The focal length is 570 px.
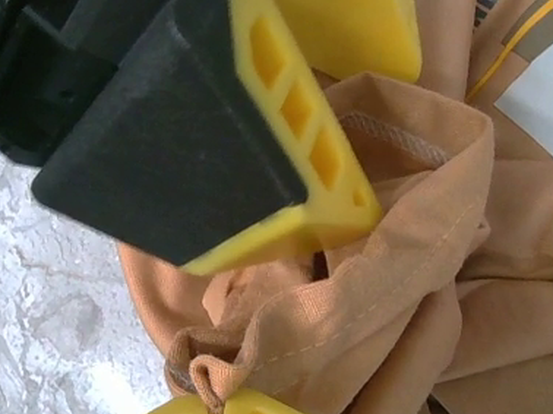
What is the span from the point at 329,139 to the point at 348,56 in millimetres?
66

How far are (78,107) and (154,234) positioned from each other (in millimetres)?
27

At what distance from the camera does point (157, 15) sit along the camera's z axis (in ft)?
0.255

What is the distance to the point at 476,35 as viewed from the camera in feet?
0.654

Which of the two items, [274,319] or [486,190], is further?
[486,190]

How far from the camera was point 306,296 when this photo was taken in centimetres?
10.0

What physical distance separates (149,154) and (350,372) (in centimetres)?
6.1

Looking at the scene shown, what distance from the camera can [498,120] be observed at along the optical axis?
182 mm

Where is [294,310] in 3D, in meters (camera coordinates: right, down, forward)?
(0.003, 0.018, 0.099)

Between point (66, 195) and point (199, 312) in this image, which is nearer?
point (66, 195)

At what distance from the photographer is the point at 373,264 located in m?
0.107

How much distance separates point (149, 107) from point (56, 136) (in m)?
0.034

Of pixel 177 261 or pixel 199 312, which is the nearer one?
pixel 177 261

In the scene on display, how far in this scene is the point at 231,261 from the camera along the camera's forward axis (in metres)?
0.106

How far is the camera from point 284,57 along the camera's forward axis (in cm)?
9.4

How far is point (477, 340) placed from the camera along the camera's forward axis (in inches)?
6.53

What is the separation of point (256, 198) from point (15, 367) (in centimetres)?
20.9

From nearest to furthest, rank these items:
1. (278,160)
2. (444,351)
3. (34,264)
1. (278,160)
2. (444,351)
3. (34,264)

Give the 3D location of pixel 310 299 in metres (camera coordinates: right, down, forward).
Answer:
(0.006, 0.016, 0.100)

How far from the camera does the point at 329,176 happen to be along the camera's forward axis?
107mm

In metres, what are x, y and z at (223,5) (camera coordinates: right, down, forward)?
(-0.008, -0.029, 0.081)

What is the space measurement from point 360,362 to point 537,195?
0.265 feet

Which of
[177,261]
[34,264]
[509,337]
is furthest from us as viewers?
[34,264]
